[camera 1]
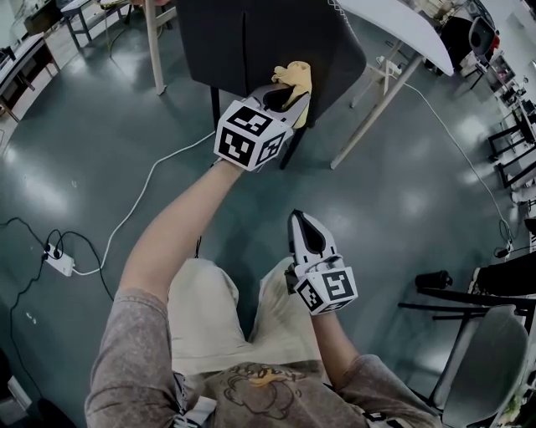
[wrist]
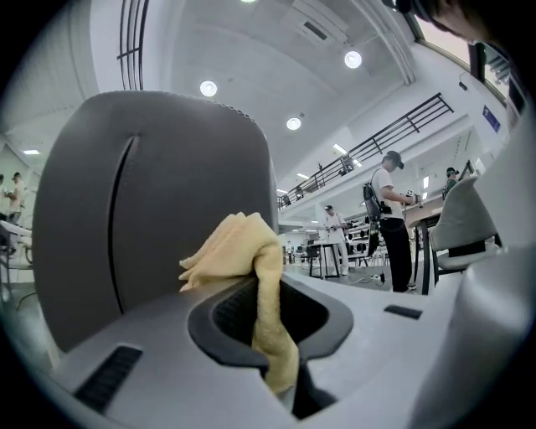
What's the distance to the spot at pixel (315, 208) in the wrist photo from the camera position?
4.66 metres
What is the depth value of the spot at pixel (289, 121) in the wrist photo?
3.98 metres
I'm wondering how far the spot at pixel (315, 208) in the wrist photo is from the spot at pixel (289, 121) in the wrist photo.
3.37 metres
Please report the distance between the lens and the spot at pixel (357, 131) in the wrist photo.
3.74 metres
